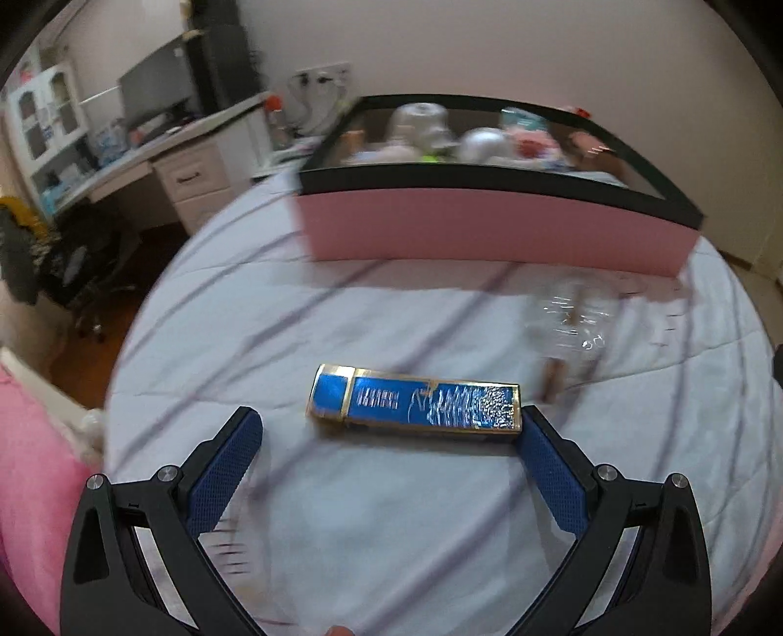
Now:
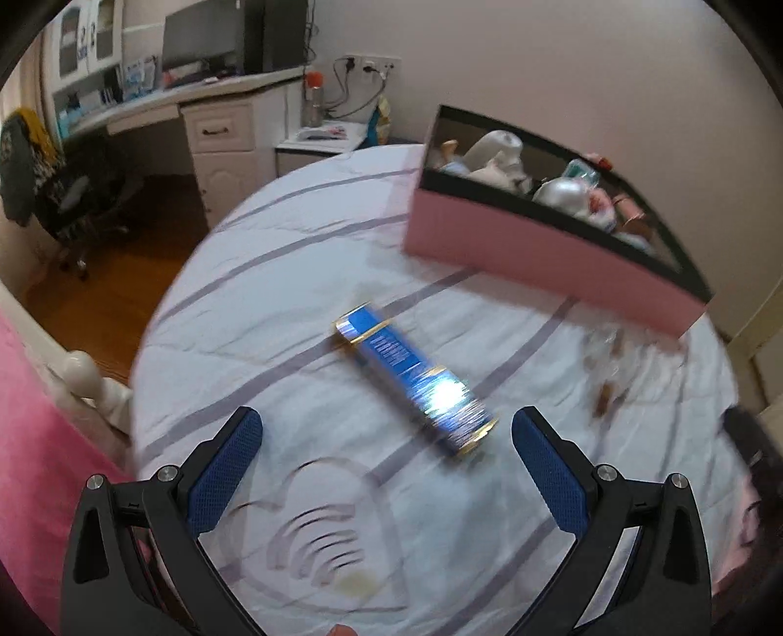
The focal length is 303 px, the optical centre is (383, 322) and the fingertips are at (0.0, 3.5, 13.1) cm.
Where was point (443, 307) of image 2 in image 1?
[336, 311]
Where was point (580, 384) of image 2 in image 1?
[522, 366]
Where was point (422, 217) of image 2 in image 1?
[310, 222]
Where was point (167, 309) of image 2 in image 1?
[122, 360]
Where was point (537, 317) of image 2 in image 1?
[456, 297]
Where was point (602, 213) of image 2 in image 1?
[542, 155]
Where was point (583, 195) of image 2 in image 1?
[506, 140]
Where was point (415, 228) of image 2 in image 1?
[312, 233]
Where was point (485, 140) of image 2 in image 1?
[393, 118]
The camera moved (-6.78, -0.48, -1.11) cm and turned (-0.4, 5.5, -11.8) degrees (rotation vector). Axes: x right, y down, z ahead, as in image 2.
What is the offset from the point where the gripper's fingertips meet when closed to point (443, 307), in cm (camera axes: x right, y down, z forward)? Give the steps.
Match in image 1: (336, 311)
Lens distortion: small
With the camera's turn undone = (336, 311) rotated by (0.4, -5.5, 11.8) degrees = (309, 296)
Shift in x = 309 - 443 = -134 px
Pixels from centre = 309 - 383 = -74 px
Depth = (focal length · move right - pixels from centre · move ahead) / shift = (303 · (-6.78) - (-74) · (-1.11)) / (-134) = (-2054.34 - 82.14) / (-134) = -2136.48 / (-134) = 15.9 cm
Right of the camera = (x - centre x) · depth / focal length = (443 - 383) · 15.9 / 303 = 3.1 cm
Down from the camera = (y - centre y) · depth / focal length = (307 - 322) · 15.9 / 303 = -0.8 cm
From the fingertips = (right, down, depth) - fingertips = (3.1, -0.8, 15.9) - (0.0, 3.5, 13.1) = (3.1, -4.3, 2.8) cm
Between the fingers? no
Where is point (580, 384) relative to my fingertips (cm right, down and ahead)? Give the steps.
Match in image 1: (522, 366)
Lens distortion: too large to triangulate
Estimated depth ≈ 13.9 cm
Right of the camera ≈ 10.9 cm
Down from the camera ≈ 3.4 cm
From the fingertips = (right, down, depth) - fingertips = (10.9, 3.4, 13.9) - (0.0, 3.5, 13.1) = (10.9, -0.1, 0.8) cm
Between the fingers? no
